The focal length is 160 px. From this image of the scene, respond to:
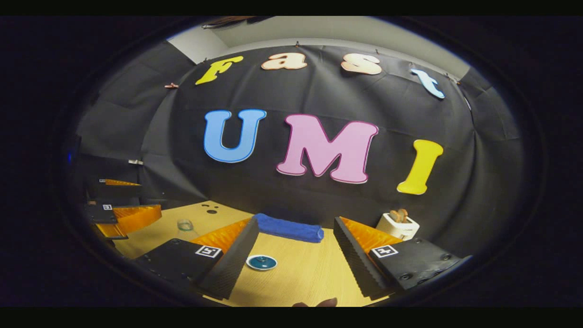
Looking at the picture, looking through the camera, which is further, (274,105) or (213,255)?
(274,105)

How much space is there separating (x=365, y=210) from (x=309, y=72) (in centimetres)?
85.1

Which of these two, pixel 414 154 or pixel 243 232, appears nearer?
pixel 243 232

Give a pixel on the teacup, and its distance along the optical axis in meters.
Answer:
(262, 262), 0.360 meters

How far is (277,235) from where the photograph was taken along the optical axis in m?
0.590

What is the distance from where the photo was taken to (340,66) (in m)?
0.667

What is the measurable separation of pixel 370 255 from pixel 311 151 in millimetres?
582

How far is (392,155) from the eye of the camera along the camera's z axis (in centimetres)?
56.5

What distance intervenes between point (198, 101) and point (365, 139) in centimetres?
104.0

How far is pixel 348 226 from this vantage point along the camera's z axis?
0.121m

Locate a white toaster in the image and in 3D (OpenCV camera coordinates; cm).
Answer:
(397, 224), at (42.5, 27.7, 45.3)

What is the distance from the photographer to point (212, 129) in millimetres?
733

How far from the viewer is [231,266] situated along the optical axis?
67 mm

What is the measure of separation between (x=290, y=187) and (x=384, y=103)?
0.657 m

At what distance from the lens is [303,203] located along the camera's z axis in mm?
661

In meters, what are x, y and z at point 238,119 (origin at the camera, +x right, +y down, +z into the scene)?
(-0.272, -0.261, 0.717)

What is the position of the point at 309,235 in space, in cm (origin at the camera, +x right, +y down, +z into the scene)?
(7.4, 35.4, 59.1)

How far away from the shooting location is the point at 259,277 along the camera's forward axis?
0.299 meters

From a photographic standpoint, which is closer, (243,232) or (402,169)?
(243,232)
